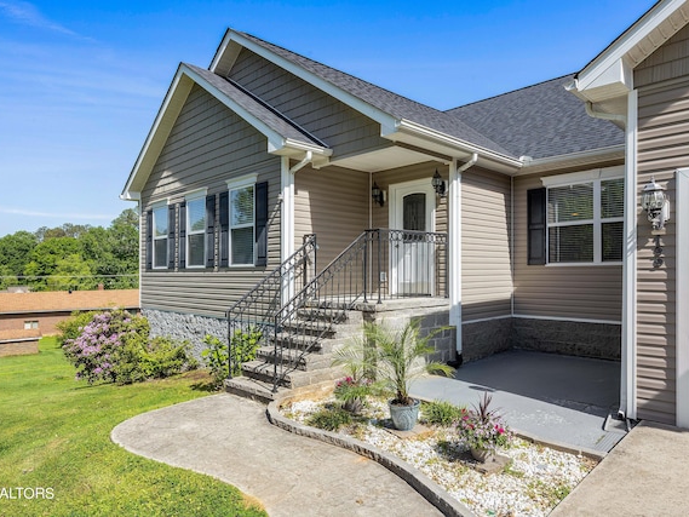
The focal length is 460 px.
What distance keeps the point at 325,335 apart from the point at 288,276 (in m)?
1.67

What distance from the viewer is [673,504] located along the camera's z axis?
305cm

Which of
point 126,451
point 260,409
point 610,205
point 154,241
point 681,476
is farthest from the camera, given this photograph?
point 154,241

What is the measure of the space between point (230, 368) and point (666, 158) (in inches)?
242

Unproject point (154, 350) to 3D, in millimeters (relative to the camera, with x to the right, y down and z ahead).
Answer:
(-4169, 2016, 9991)

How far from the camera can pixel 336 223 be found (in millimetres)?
8694

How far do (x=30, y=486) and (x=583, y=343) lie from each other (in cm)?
815

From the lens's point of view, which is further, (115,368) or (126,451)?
(115,368)

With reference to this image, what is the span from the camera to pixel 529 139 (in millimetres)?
9190

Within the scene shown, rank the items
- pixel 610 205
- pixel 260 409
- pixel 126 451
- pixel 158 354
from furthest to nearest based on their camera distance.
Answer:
1. pixel 158 354
2. pixel 610 205
3. pixel 260 409
4. pixel 126 451

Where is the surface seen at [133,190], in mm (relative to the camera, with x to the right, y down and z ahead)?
(-5849, -1881, 12636)

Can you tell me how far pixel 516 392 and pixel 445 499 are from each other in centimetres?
315

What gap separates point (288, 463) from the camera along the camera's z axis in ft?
13.3

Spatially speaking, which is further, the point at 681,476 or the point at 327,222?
the point at 327,222

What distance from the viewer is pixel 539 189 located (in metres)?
8.74

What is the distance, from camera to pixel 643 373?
472 cm

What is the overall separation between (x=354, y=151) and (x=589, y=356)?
213 inches

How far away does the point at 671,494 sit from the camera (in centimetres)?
318

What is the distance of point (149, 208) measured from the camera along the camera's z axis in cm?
1228

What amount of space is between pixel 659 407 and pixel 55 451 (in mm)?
6027

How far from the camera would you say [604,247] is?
8070 mm

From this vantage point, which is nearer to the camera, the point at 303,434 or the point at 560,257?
the point at 303,434

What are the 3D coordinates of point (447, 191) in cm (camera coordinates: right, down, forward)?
(173, -113, 783)
